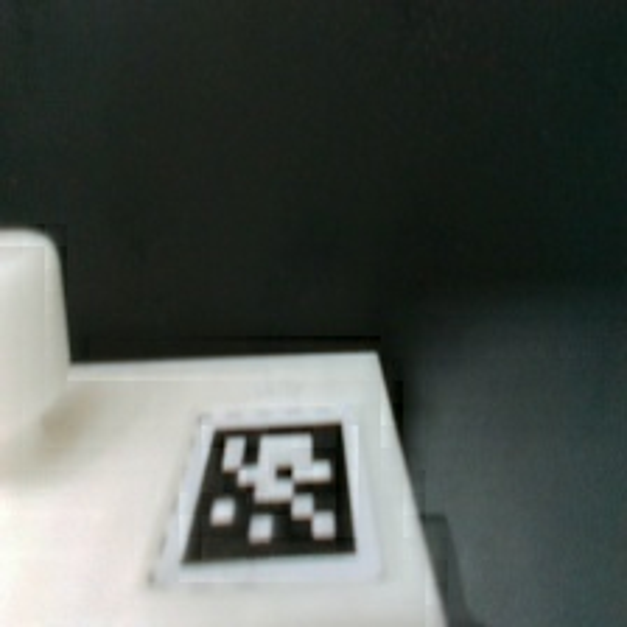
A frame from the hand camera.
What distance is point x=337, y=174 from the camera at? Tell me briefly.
About 3.3 inches.

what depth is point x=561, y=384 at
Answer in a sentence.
Point x=561, y=384 sits about 3.6 inches away.

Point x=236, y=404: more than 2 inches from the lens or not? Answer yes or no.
yes

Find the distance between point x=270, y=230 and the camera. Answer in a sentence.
Point x=270, y=230 sits about 3.4 inches away.

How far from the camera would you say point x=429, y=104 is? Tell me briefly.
Roughly 3.2 inches.

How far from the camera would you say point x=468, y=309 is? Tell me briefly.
Roughly 3.5 inches from the viewpoint.

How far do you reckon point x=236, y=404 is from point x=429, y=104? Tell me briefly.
Best guess: 1.9 inches.

